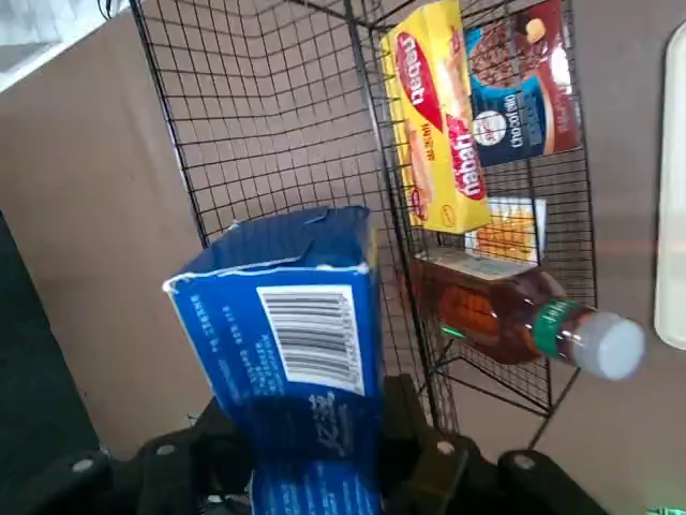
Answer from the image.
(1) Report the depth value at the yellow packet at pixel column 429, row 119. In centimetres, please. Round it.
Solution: 38 cm or so.
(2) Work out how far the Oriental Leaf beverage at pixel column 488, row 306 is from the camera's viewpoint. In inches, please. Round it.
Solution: 13 in, roughly.
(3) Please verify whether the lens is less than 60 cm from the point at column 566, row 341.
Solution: yes
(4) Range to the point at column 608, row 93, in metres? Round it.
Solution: 0.47 m from the camera.
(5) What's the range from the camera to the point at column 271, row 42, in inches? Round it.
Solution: Somewhere near 26 in.
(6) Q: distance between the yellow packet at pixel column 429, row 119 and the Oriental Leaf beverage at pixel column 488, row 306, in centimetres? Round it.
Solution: Somewhere around 18 cm.
